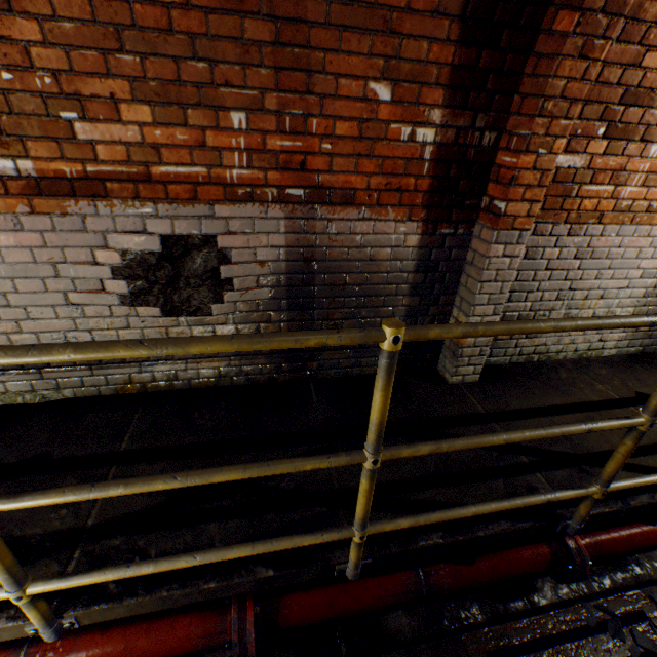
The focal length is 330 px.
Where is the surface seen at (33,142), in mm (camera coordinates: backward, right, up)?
(-1644, -1477, 932)

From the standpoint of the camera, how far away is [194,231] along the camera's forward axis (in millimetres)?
1972

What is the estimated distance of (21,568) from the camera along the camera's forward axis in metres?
1.13

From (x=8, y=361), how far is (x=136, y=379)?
183 centimetres

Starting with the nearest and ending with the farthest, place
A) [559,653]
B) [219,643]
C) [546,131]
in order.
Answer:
[219,643] → [546,131] → [559,653]

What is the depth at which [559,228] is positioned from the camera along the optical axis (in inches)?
98.2

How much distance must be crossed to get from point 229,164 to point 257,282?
73cm

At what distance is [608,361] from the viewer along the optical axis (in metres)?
3.24

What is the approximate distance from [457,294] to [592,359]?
1.83 metres

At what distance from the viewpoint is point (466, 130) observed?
2.00m

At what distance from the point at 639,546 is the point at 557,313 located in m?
1.75

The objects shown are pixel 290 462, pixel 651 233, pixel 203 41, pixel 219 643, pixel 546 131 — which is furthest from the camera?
pixel 651 233

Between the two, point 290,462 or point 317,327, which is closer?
point 290,462

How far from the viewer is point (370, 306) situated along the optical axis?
2.51 meters

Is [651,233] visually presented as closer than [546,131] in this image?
No

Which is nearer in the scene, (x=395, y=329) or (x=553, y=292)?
(x=395, y=329)

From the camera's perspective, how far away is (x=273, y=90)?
171 centimetres

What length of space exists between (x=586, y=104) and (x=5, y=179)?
3349mm

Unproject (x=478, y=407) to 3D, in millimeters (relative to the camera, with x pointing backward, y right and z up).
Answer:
(-2543, 1164, -608)

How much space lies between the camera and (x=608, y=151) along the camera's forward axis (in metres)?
2.24

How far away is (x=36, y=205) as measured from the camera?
1787mm

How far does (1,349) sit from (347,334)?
0.82 metres

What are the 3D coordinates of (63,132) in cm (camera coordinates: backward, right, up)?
(-165, -133, 98)
